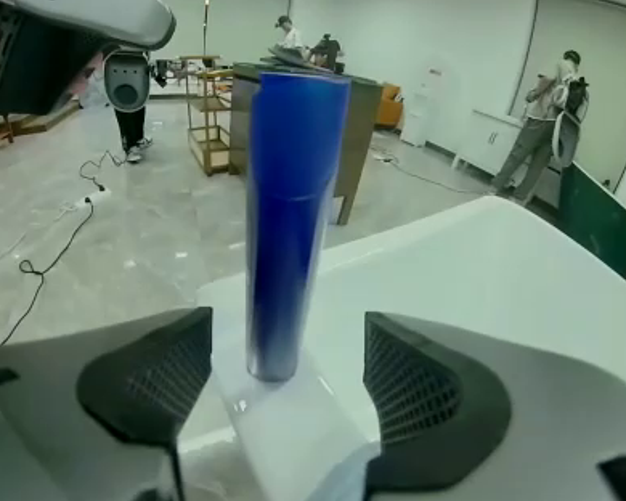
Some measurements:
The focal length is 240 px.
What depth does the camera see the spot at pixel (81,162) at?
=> about 130 centimeters
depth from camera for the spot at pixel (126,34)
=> about 6 centimeters
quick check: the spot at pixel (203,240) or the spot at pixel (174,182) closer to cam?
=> the spot at pixel (203,240)
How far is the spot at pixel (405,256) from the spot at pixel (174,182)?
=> about 154 centimeters
